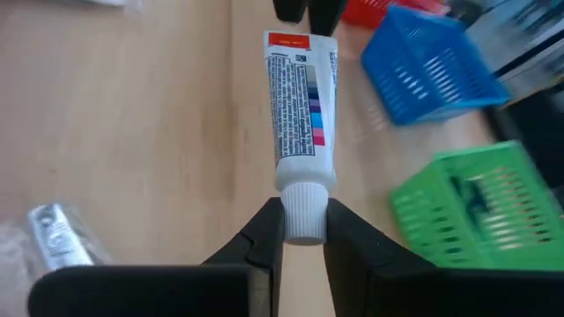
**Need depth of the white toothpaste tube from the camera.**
~0.113 m

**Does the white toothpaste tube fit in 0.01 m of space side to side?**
no

